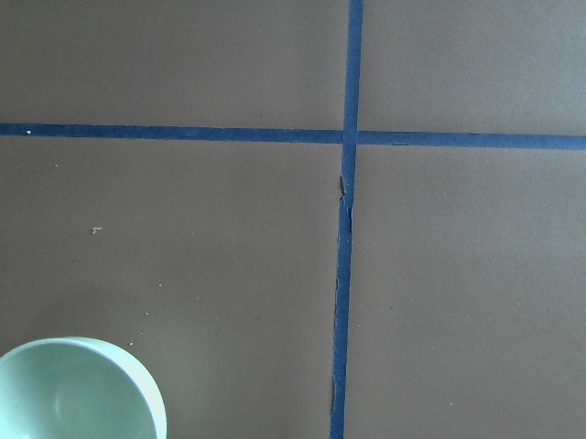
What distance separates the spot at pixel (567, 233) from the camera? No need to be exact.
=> I'd say 30 cm.
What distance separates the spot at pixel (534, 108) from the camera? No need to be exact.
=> I'd say 30 cm.
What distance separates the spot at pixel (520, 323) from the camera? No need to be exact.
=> I'd say 30 cm.
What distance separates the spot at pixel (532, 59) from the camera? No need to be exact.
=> I'd say 30 cm.
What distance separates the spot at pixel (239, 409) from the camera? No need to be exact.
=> I'd say 32 cm.
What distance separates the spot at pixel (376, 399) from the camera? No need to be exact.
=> I'd say 31 cm.
